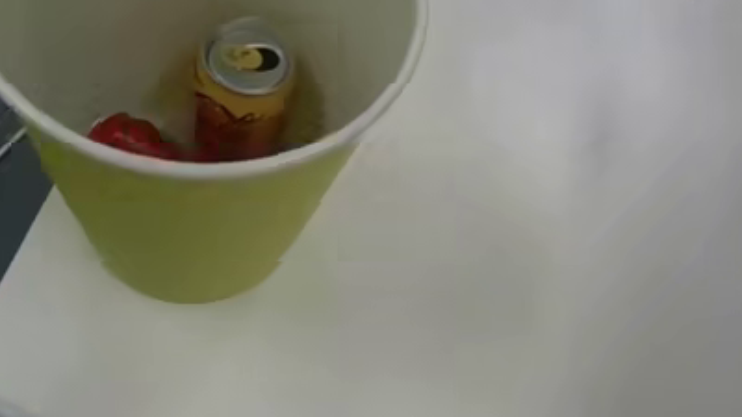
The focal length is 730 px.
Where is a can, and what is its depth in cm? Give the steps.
Position in the image: (242, 86)
Edges: (195, 88), (292, 88)
Size in the image = 292 - 195 = 97 px
Real size ≈ 5.9 cm
Distance from the camera = focal length × real size / size in the image = 730 × 5.9 / 97 = 44.4 cm
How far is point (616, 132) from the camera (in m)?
0.624
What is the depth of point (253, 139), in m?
0.460
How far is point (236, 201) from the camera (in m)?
0.317
